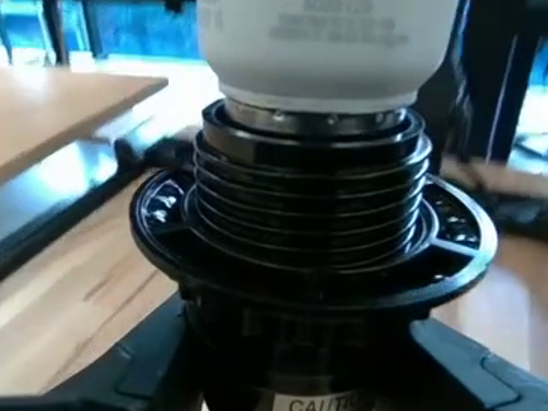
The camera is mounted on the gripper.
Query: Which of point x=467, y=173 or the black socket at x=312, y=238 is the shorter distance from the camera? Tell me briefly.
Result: The black socket at x=312, y=238, it seems.
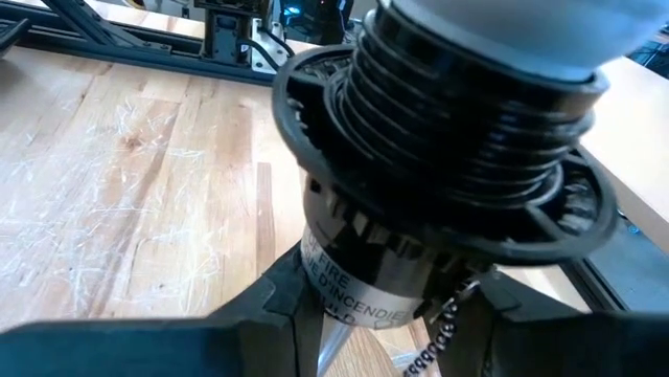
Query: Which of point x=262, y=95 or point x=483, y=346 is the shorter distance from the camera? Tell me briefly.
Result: Point x=483, y=346, it seems.
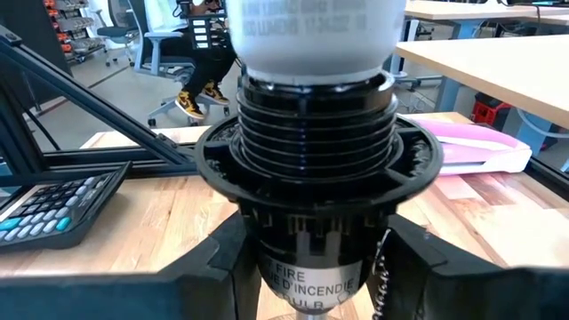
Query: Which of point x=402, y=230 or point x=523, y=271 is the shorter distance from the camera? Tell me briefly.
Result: Point x=523, y=271, it seems.
